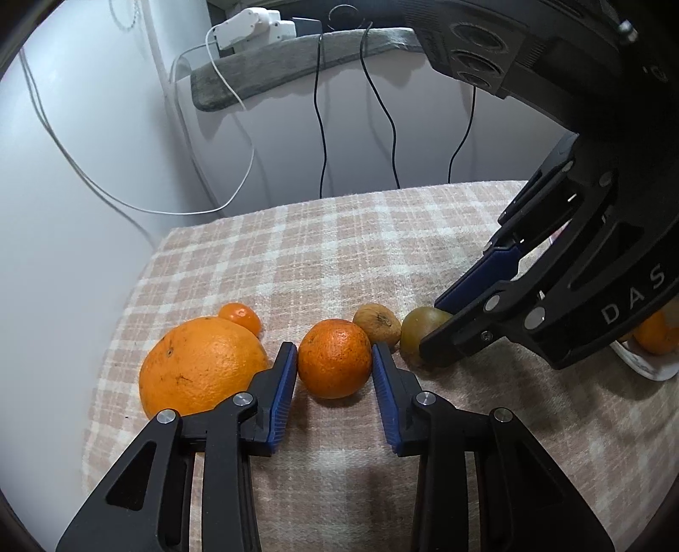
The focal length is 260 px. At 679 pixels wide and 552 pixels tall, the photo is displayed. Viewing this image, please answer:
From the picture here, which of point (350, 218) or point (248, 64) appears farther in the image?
point (248, 64)

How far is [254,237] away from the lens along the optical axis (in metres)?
0.238

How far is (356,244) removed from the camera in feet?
0.675

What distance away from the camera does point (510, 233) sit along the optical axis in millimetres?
108

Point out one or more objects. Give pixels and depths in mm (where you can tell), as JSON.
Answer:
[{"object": "checked cloth", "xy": [340, 238], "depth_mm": 215}, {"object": "wrinkled brown fruit", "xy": [378, 325], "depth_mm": 130}, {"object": "white plate", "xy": [649, 370]}, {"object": "orange fruit", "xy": [656, 336]}, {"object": "tiny mandarin", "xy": [241, 316], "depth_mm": 150}]

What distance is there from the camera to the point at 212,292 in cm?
19.6

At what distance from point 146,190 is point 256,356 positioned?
297mm

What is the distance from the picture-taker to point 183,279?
8.48 inches

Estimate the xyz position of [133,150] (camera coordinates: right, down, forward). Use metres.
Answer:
(-0.255, -0.166, 0.225)

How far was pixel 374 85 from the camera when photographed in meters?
0.313

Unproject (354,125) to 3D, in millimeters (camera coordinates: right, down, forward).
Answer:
(31, -251, 363)

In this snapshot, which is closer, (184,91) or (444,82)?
(184,91)

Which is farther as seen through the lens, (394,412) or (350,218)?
(350,218)

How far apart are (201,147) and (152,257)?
0.230 meters

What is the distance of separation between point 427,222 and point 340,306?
11.3 cm

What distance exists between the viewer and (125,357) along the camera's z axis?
0.160 metres

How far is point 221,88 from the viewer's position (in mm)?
283

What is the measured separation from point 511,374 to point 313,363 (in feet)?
0.363
